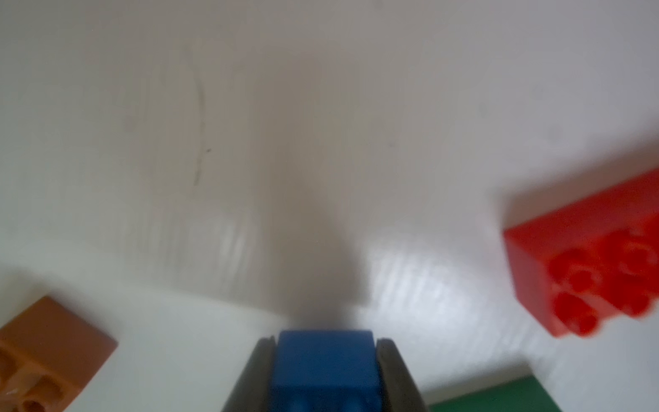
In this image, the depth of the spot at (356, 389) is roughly 72 mm.
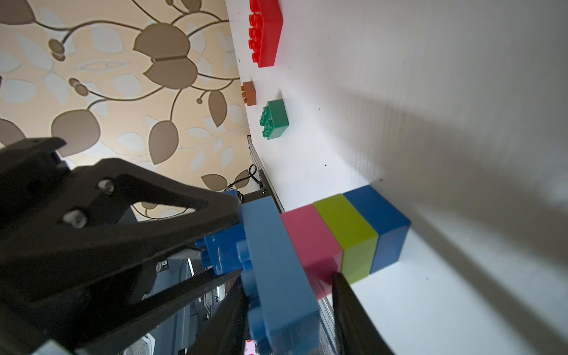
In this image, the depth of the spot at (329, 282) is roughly 93 mm.
